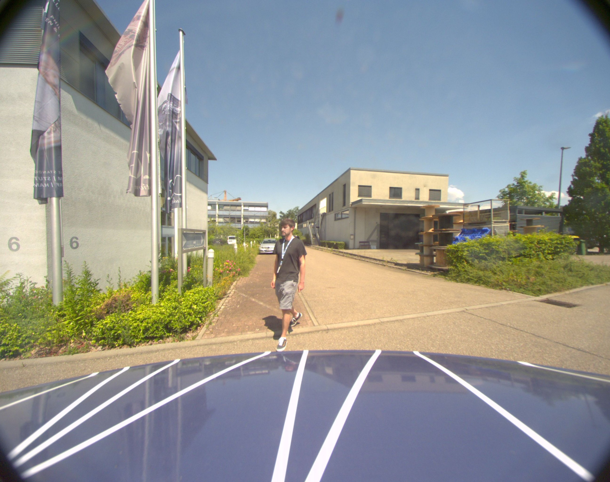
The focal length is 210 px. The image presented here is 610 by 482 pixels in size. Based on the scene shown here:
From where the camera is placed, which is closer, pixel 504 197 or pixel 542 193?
pixel 542 193

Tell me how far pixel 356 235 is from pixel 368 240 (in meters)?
1.53

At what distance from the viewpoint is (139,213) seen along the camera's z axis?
996cm

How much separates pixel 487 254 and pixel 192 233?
17.0 metres

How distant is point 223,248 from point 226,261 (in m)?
14.0

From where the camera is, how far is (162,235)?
39.8 ft

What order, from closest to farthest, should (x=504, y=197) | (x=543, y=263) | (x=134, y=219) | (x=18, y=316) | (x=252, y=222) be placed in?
(x=18, y=316)
(x=543, y=263)
(x=134, y=219)
(x=504, y=197)
(x=252, y=222)

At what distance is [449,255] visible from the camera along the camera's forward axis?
769 centimetres

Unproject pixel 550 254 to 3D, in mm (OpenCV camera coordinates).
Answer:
(9020, 395, 7910)

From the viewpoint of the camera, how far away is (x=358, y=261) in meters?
14.9

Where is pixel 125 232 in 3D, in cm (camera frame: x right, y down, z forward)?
(-765, -47, 906)

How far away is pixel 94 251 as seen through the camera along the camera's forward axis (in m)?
7.62

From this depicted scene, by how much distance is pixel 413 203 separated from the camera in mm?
21995

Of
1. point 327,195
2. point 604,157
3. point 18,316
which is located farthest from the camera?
point 327,195

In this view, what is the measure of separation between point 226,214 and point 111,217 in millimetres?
46018

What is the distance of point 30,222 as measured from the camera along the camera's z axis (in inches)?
232

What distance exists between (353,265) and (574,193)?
57.0 feet

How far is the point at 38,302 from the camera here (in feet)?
12.6

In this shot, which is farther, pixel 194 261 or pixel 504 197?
pixel 504 197

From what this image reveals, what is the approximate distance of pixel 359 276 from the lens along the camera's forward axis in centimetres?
907

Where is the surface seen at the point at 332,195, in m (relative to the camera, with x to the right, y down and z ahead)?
(3.81, -6.91, 31.28)

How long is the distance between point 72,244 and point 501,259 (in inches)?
557

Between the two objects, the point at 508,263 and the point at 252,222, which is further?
the point at 252,222
